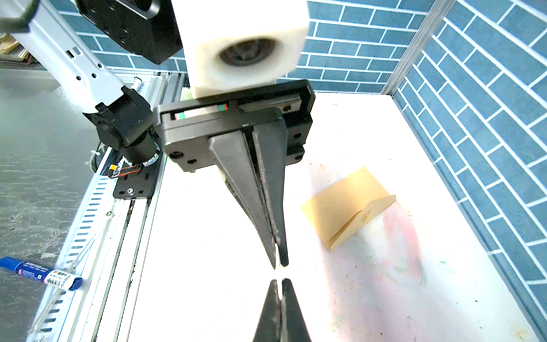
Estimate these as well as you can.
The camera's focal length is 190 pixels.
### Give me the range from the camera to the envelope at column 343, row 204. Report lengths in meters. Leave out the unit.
0.449

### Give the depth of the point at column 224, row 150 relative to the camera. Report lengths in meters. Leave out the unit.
0.108

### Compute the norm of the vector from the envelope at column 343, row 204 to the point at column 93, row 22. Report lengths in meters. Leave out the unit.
0.453

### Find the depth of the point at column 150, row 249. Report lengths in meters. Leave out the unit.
0.351

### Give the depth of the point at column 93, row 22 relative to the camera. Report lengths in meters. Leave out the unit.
0.149

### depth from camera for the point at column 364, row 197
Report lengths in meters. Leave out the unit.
0.466

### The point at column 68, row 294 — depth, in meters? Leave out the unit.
0.304

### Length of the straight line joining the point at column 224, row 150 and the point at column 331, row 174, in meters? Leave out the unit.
0.415

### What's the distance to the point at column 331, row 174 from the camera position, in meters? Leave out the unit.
0.489

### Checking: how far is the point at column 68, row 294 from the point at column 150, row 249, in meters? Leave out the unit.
0.119

